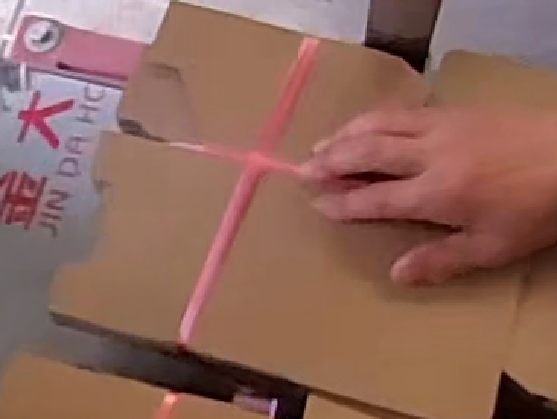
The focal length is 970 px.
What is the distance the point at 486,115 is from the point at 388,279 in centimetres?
10.8

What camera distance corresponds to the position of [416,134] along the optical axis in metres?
0.527

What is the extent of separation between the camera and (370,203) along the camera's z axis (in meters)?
0.536

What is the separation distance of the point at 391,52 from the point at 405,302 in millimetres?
158

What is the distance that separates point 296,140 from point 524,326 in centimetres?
17.1

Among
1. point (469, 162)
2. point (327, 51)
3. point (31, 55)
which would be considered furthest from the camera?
point (31, 55)

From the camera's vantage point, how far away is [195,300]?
1.854ft

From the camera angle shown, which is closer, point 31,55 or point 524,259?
point 524,259

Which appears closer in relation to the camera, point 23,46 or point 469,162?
point 469,162

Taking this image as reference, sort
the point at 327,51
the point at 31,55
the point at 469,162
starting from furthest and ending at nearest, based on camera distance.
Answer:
the point at 31,55
the point at 327,51
the point at 469,162

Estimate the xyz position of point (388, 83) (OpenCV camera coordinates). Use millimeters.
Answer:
(67, -76, 579)

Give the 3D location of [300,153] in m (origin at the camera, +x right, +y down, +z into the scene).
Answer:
(0.013, -0.033, 0.572)

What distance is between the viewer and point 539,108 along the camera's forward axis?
528mm

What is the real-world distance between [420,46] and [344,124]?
0.236ft

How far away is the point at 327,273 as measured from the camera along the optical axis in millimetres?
548

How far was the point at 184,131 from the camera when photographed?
0.588 metres

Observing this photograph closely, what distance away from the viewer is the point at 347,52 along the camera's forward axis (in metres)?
0.590

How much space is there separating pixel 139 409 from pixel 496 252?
0.712 feet

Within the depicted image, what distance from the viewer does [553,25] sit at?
165.3 cm

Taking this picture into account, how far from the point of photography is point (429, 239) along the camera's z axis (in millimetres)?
544

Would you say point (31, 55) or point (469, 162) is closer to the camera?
point (469, 162)

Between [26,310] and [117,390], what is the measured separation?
0.247 meters

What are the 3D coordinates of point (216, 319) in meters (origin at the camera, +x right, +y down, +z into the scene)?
(-0.035, 0.062, 0.555)
